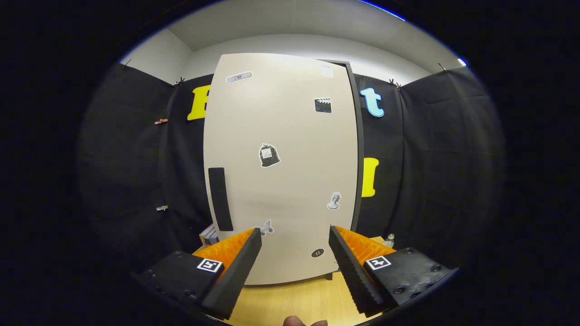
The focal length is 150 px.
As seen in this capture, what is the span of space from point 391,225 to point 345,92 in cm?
109.8

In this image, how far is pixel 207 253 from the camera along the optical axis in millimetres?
81

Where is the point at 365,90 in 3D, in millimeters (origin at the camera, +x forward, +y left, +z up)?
(788, -490, 614)

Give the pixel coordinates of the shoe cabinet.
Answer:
(281, 181)

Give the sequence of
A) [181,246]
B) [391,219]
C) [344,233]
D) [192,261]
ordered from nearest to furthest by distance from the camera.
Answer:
[192,261]
[344,233]
[181,246]
[391,219]

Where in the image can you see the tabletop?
[294, 304]

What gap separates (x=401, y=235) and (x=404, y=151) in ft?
2.305

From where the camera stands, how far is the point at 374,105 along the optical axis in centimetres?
80.0

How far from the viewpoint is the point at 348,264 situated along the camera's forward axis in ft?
0.267

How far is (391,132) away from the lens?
32.26 inches

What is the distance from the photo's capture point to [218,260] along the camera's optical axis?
0.252 ft

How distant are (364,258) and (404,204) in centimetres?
105.1

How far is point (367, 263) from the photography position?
6.6 cm

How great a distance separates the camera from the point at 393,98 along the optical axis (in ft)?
2.607

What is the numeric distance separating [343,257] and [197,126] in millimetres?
1000

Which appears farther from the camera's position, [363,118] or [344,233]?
[363,118]

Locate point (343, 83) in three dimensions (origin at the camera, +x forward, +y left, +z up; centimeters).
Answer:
(28.4, -12.0, 23.2)

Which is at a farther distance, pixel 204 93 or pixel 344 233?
pixel 204 93

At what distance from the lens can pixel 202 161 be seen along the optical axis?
2.508 ft
